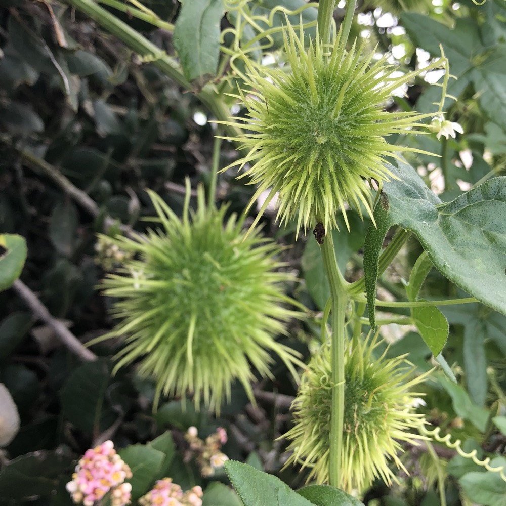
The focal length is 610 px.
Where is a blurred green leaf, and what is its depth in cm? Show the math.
Location: (88, 397)
Edge pixels: (87, 433), (89, 362)
Size in the image = sqrt((89 - 87)^2 + (433 - 362)^2) = 71 px
True size: about 3.3 cm
Depth = focal length * true size / size in the image = 610 * 3.3 / 71 = 28.4 cm
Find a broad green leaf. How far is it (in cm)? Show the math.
Location: (375, 253)
Edge pixels: (371, 327), (383, 194)
Size in the image = sqrt((383 - 371)^2 + (327 - 194)^2) = 134 px
True size: about 4.2 cm
Depth = focal length * true size / size in the image = 610 * 4.2 / 134 = 19.1 cm
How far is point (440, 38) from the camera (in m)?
0.298
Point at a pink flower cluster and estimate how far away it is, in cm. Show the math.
Location: (207, 450)
Edge pixels: (196, 427), (214, 473)
Size in the image = sqrt((214 - 196)^2 + (473 - 427)^2) = 49 px
True size: about 2.3 cm
Depth = focal length * true size / size in the image = 610 * 2.3 / 49 = 28.6 cm
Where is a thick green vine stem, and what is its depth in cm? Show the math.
Location: (337, 353)
Edge pixels: (331, 232), (337, 485)
Size in the image = sqrt((337 - 331)^2 + (485 - 232)^2) = 253 px
True size: about 8.9 cm
Depth = focal length * true size / size in the image = 610 * 8.9 / 253 = 21.5 cm
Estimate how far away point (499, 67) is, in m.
0.298
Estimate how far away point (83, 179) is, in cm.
33.0
